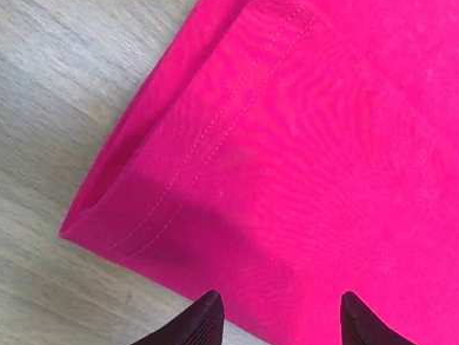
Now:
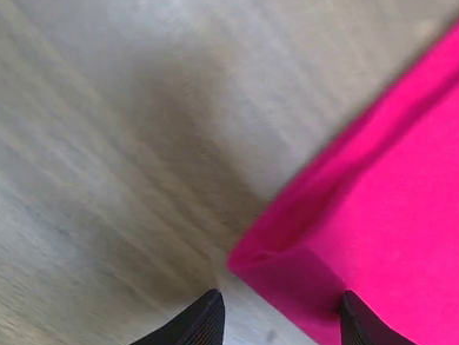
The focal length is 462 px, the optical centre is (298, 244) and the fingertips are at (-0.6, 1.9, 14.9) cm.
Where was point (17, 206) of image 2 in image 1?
out of view
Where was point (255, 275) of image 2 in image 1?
[84, 231]
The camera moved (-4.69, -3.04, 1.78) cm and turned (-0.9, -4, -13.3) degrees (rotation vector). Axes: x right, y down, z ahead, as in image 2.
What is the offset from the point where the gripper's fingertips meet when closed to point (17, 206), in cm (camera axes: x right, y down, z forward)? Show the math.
In image 1: out of view, so can't triangulate
Depth: about 13.0 cm
Right of the camera = (x - centre x) * depth / focal length = (17 - 298) * 13.0 / 462 = -7.9 cm
Down from the camera = (y - centre y) * depth / focal length = (206 - 244) * 13.0 / 462 = -1.1 cm
From the fingertips = (right, down, depth) - fingertips = (-7.9, -1.1, 13.0) - (-0.6, 1.9, 14.9) = (-7.3, -3.0, -1.9) cm
Would the fingertips close on that exact spot? no
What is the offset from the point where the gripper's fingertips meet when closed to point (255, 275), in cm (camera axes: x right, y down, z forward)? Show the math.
In image 1: (84, 231)
Lens distortion: small
Without the rotation = (84, 231) rotated by (0.9, 4, 13.3) degrees = (131, 180)
Shift in x = 131 - 255 = -124 px
Pixels from centre = 131 - 298 = -167 px
Depth = (focal length * move right - pixels from centre * move ahead) / shift = (462 * (-4.69) - (-167) * 1.78) / (-124) = (-2166.78 - (-297.26)) / (-124) = -1869.52 / (-124) = 15.1 cm
Right of the camera = (x - centre x) * depth / focal length = (255 - 298) * 15.1 / 462 = -1.4 cm
Down from the camera = (y - centre y) * depth / focal length = (275 - 244) * 15.1 / 462 = 1.0 cm
From the fingertips = (right, down, depth) - fingertips = (-1.4, 1.0, 15.1) - (-0.6, 1.9, 14.9) = (-0.8, -0.9, 0.2) cm
Would the fingertips close on that exact spot? maybe
